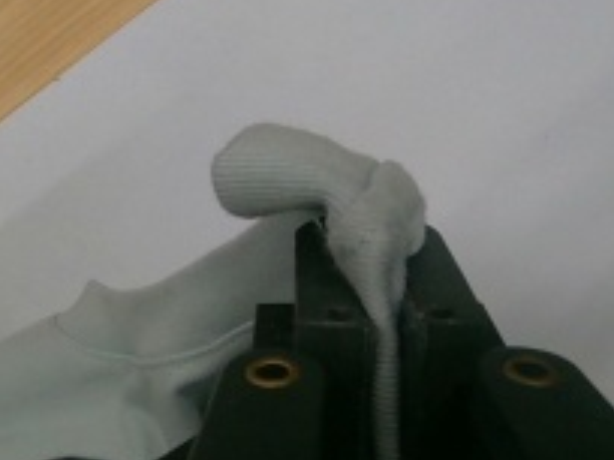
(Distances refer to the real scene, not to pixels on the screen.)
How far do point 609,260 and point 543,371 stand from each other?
299 mm

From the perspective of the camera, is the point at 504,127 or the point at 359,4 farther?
the point at 359,4

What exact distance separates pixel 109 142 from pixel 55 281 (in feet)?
0.278

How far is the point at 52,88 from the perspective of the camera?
1.263 ft

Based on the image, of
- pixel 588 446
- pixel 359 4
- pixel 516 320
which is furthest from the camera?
pixel 359 4

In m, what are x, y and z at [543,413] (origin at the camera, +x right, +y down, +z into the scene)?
(0.024, 0.018, 0.066)

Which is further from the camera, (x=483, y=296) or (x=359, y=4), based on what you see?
(x=359, y=4)

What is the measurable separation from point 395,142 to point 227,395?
1.019 feet

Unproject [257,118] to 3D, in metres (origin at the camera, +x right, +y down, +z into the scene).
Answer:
(-0.029, -0.064, 0.374)

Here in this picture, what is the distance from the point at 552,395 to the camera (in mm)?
69

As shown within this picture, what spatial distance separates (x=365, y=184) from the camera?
96mm

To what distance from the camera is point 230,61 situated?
0.384 metres

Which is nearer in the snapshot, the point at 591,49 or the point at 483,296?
the point at 483,296

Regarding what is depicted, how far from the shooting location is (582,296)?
1.111 feet

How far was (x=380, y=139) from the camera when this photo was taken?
0.367 m

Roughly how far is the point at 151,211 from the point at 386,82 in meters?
0.153

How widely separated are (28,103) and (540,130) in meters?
0.297

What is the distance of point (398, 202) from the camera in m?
0.095

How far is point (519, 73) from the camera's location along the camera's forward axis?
373 mm

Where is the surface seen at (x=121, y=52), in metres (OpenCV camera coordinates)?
(-0.112, -0.107, 0.389)

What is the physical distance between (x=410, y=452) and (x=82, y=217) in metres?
0.315

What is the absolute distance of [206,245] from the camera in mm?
356

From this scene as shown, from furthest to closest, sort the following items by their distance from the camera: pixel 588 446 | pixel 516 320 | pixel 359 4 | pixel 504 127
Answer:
pixel 359 4
pixel 504 127
pixel 516 320
pixel 588 446
